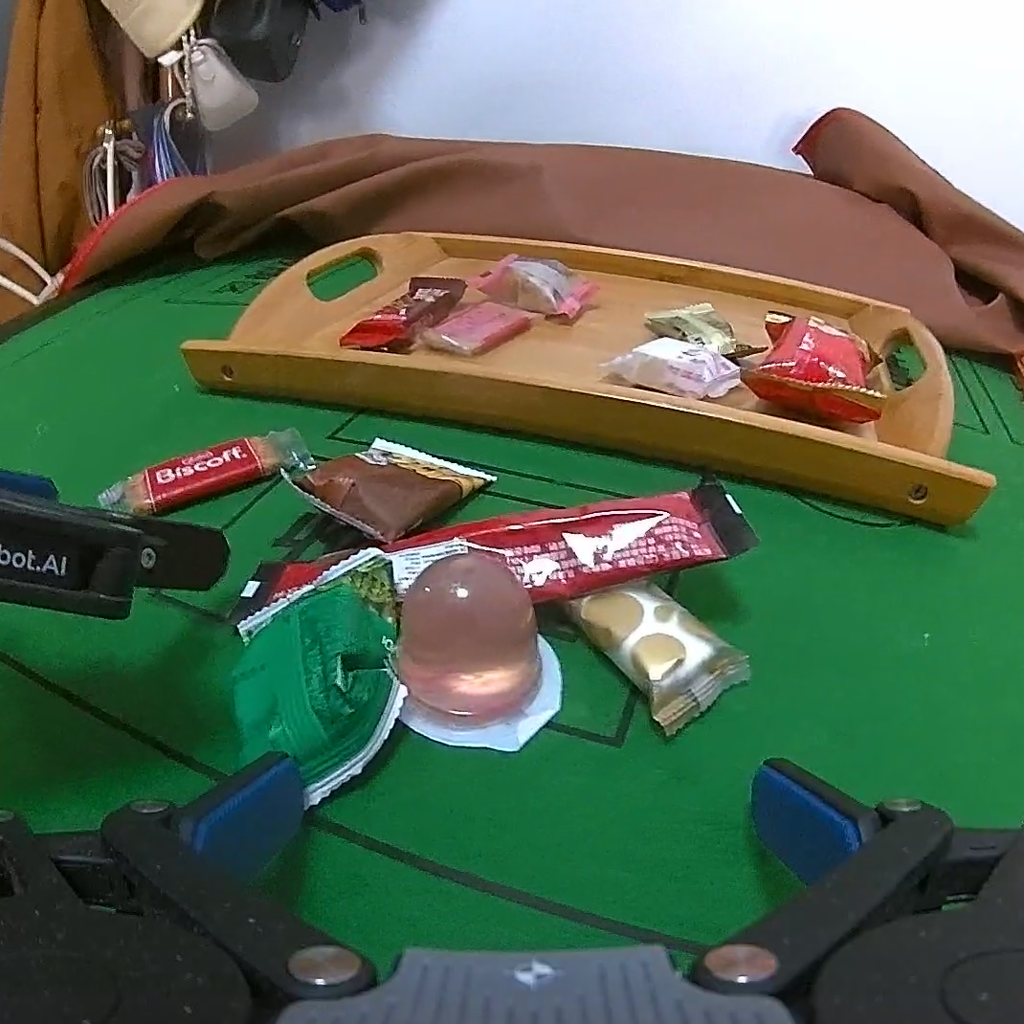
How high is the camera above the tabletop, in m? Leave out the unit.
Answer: 0.143
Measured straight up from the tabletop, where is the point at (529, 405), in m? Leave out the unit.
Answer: 0.017
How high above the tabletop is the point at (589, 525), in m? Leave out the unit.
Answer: 0.025
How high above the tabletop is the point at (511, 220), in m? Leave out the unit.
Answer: 0.039
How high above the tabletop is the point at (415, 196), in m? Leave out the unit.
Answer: 0.053
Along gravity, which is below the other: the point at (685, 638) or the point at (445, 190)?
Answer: point at (685, 638)
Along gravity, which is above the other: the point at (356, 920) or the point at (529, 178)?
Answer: point at (529, 178)
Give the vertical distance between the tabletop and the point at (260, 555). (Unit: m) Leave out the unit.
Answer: 0.000
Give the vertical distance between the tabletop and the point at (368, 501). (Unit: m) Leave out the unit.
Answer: 0.017
